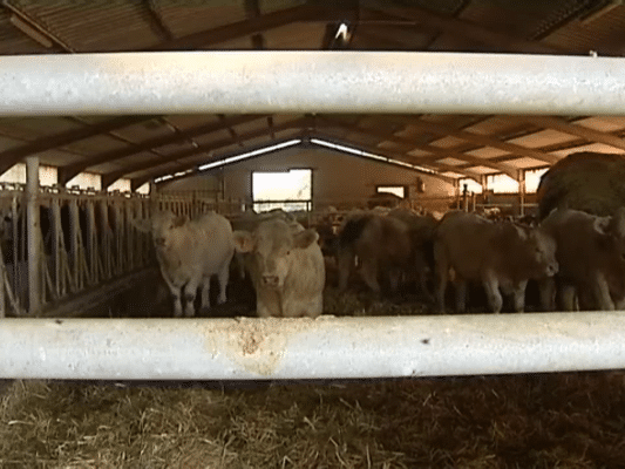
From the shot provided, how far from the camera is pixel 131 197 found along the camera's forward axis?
15.0 meters

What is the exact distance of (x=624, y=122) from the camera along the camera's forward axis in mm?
15528

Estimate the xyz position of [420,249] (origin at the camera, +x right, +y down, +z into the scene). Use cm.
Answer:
(165, 22, 1094)

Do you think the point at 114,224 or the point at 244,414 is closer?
the point at 244,414

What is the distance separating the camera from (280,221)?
20.0 feet

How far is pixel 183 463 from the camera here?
2564 mm

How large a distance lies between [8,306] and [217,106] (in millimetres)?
7331

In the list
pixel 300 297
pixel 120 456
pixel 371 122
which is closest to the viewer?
pixel 120 456

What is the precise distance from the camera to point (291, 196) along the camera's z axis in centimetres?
3295

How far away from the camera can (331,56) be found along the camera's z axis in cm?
117

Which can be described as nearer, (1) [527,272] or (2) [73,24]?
(1) [527,272]

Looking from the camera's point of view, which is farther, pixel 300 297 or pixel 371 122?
pixel 371 122

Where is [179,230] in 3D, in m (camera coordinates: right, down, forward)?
(-1.78, -0.06, 9.61)

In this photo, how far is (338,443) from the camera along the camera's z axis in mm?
2890

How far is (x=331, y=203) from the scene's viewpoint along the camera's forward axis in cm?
2984

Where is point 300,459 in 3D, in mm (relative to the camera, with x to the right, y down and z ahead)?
(-44, 848, 2698)

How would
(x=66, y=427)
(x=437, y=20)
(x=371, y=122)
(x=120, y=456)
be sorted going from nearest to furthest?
(x=120, y=456)
(x=66, y=427)
(x=437, y=20)
(x=371, y=122)

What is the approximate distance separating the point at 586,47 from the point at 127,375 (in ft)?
37.2

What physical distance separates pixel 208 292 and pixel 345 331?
9.29 meters

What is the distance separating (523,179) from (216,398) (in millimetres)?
23376

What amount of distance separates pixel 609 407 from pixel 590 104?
3254 mm

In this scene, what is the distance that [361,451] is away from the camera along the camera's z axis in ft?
9.06

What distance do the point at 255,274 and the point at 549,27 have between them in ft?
21.8
